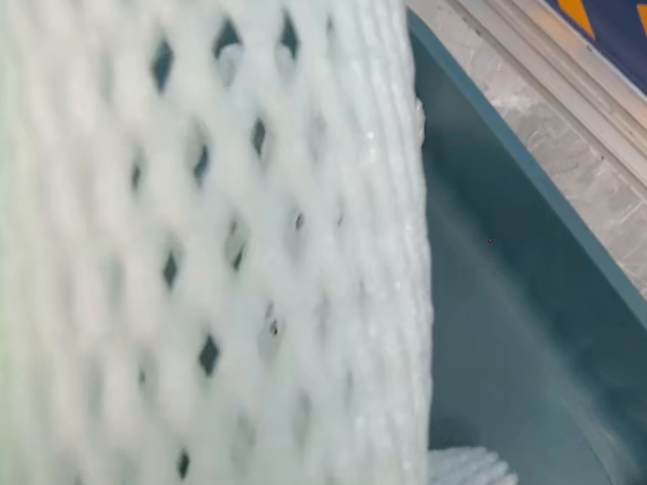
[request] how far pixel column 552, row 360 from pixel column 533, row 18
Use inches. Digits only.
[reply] 7.3
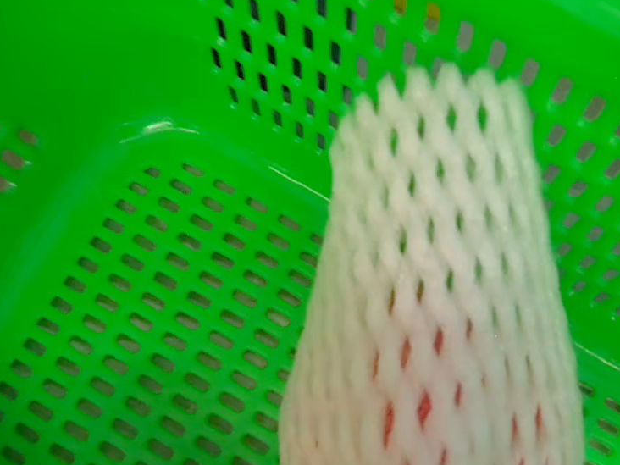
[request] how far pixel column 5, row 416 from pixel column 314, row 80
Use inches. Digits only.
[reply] 4.9
